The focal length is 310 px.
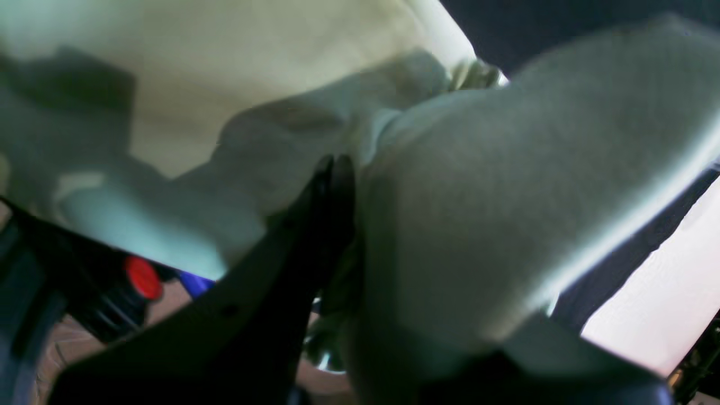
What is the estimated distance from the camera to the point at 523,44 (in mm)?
207

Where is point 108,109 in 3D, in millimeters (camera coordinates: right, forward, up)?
(-112, 136, 41)

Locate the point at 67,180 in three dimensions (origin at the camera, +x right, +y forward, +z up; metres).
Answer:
(-0.129, 0.134, 0.010)

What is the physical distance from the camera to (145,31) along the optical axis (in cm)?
12.9

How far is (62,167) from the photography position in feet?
0.436

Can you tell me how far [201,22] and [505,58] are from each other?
18.3 cm

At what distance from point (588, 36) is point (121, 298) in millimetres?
340

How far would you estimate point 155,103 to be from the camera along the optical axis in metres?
0.141

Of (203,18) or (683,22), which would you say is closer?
(203,18)

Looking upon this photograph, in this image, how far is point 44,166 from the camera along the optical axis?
0.427 feet

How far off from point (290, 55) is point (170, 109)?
2.45 inches

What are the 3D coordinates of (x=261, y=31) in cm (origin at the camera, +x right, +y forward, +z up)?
(-4.6, 14.4, 8.0)

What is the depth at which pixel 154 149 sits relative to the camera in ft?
0.483

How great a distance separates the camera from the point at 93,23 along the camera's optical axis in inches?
4.78

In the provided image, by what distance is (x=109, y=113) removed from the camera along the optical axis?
0.447 feet

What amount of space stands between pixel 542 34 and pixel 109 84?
0.255 m

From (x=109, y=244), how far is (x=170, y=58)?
3.61 inches

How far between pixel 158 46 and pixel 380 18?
10.6 centimetres

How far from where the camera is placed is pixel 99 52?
12.6cm

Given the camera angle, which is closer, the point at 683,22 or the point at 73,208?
the point at 73,208

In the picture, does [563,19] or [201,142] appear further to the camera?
[563,19]
